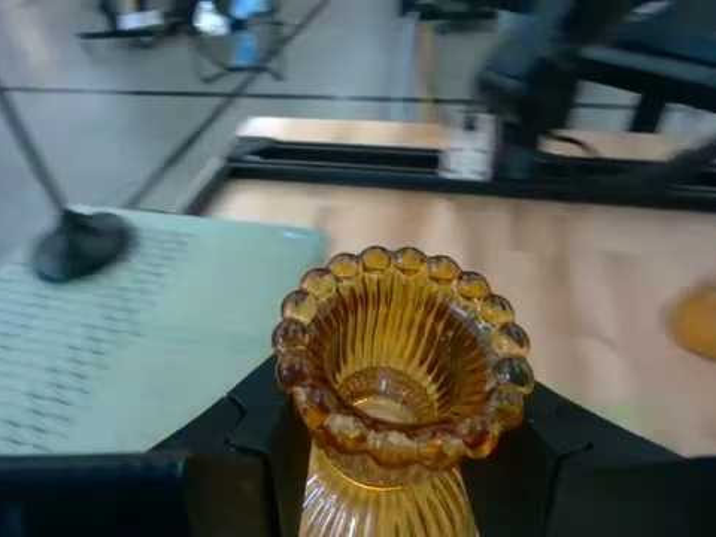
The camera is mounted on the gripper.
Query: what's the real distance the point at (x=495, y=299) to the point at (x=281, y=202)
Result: Approx. 53.0 cm
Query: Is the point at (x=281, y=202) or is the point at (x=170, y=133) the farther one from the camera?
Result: The point at (x=170, y=133)
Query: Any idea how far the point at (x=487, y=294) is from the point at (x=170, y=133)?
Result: Approx. 282.4 cm
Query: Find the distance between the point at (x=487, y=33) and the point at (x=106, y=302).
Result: Approx. 370.0 cm
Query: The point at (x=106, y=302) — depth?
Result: Approx. 29.0 cm
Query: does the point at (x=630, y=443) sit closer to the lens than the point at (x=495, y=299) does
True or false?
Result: True
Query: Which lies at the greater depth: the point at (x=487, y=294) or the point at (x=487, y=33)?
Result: The point at (x=487, y=33)
